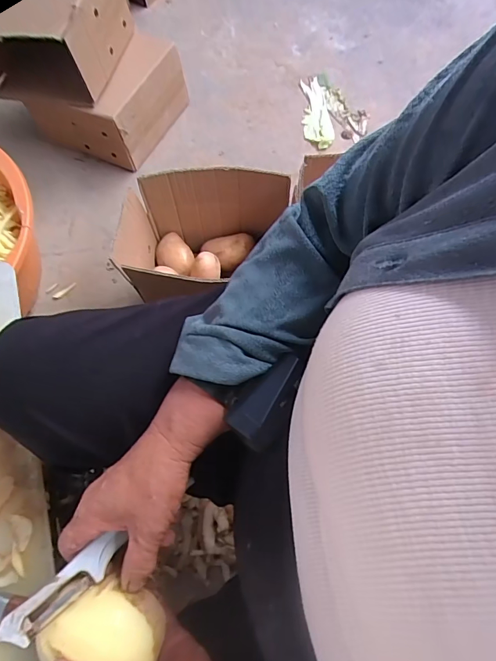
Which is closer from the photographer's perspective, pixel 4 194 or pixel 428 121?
pixel 428 121

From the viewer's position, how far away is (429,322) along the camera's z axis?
15.9cm

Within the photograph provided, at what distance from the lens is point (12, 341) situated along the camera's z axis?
37.0cm

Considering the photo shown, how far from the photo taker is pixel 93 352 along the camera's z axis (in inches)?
13.88

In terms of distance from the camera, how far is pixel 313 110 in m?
1.073

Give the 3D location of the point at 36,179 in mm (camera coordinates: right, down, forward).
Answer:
(-507, -363, 986)

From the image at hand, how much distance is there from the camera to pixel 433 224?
183 mm

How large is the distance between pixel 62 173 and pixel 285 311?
93.9cm

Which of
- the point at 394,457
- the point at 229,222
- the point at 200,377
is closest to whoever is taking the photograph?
the point at 394,457

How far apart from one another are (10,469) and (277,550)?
37.6cm

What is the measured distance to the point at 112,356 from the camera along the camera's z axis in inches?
13.87

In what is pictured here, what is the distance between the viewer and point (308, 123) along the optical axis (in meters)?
1.062

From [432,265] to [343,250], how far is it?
132 millimetres

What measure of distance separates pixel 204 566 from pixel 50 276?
26.38 inches

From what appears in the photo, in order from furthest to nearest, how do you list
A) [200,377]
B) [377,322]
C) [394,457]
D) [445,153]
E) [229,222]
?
[229,222] → [200,377] → [445,153] → [377,322] → [394,457]

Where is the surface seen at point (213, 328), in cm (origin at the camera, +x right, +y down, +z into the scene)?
(-2.6, -0.2, 31.0)

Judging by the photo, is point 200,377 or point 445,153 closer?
point 445,153

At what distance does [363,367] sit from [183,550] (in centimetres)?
63.1

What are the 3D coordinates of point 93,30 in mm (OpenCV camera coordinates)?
(-303, -589, 806)

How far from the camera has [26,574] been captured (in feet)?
1.434

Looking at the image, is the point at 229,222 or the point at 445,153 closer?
the point at 445,153

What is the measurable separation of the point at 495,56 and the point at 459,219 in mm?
79

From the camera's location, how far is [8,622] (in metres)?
0.284
